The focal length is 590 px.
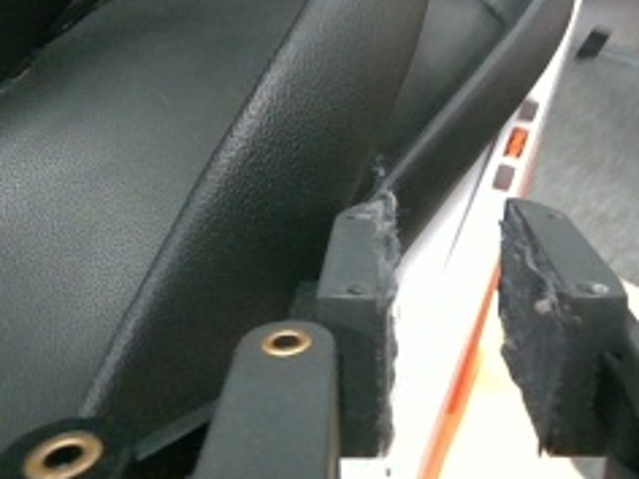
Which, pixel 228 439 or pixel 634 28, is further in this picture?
pixel 634 28

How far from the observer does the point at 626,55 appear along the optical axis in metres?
1.352

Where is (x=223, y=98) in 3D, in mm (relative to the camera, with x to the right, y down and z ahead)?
(-29, -44, 186)

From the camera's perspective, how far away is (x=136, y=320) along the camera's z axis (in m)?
0.093

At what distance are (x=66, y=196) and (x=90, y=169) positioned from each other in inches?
0.42

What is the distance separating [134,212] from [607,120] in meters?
1.293

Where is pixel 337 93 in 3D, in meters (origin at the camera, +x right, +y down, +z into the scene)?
(0.003, -0.025, 0.101)

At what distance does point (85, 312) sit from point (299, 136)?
84 mm

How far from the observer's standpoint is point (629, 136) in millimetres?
1197

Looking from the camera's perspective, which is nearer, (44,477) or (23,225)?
(44,477)

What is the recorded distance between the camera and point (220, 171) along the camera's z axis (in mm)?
95

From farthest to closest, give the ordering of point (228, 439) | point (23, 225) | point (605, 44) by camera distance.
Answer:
point (605, 44) > point (23, 225) > point (228, 439)

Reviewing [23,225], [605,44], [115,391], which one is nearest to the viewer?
[115,391]

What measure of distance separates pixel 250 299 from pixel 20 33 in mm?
167

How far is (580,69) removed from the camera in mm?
1340

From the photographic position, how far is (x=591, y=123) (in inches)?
48.59

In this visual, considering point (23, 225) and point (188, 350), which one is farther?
point (23, 225)

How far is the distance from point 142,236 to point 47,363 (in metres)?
0.040

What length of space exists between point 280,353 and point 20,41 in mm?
192

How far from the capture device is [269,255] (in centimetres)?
9.8

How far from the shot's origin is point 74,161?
7.22 inches

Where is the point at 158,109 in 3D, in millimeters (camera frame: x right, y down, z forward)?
(-49, -41, 189)

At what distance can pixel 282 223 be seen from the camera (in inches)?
3.83
